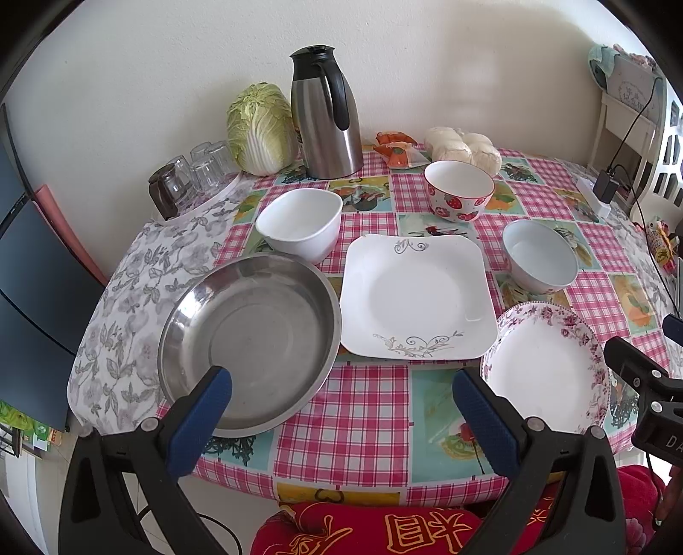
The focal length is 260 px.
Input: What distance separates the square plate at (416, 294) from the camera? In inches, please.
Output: 11.7 inches.
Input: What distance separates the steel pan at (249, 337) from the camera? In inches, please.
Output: 12.0 inches.
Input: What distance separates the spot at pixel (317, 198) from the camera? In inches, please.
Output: 14.2 inches.
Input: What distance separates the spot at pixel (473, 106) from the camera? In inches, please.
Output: 18.9 inches.
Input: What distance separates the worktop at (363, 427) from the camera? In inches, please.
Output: 8.8 inches.
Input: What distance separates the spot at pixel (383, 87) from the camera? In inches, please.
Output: 18.8 inches.
